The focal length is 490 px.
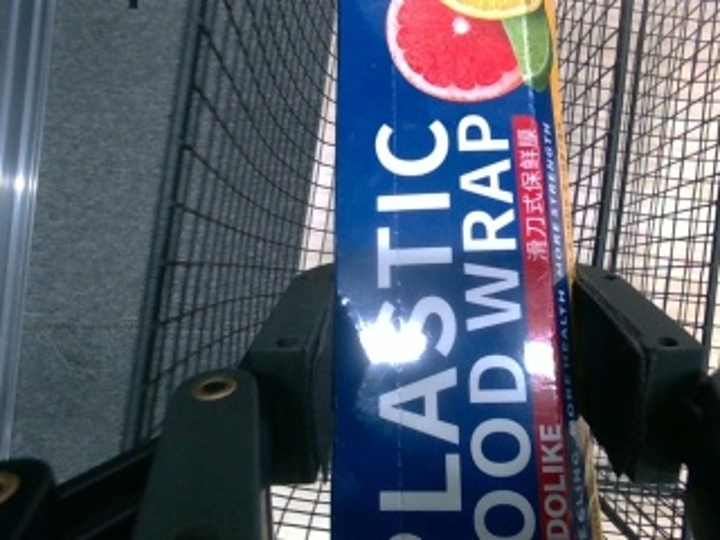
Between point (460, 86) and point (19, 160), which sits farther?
point (19, 160)

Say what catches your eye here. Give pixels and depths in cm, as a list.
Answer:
- plastic wrap box [446,280]: 8.6 cm

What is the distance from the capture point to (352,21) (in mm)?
96

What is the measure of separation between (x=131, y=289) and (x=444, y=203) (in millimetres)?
1081

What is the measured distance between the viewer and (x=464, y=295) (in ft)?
0.278

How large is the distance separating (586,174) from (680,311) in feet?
0.383

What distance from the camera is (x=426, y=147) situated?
91 mm

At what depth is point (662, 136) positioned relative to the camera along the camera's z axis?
320mm

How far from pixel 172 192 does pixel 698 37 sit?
36.4 cm

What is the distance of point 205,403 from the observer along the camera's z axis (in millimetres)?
67

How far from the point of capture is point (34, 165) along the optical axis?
106.8cm

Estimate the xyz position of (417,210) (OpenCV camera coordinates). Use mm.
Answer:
(11, -11, 89)

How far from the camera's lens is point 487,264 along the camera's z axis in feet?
0.280

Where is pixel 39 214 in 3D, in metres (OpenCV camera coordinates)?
(-0.661, -0.115, 1.065)

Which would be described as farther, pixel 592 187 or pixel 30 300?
pixel 30 300

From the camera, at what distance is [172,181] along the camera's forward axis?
0.366ft

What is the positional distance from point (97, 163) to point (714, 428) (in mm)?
1187

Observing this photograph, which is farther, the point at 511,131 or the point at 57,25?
the point at 57,25
